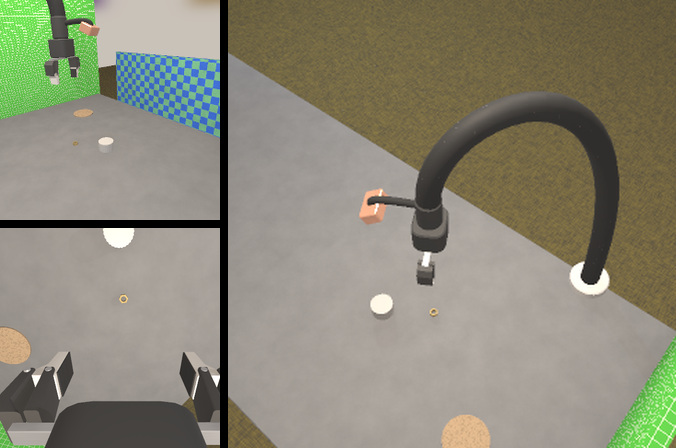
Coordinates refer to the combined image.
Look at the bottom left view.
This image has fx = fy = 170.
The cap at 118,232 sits 23.4 cm from the gripper's fingertips.
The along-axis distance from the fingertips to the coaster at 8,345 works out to 21.6 cm.
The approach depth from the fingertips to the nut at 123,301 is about 22.6 cm.
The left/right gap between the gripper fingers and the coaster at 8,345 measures 26.5 cm left.
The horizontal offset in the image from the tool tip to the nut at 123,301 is 0.7 cm left.
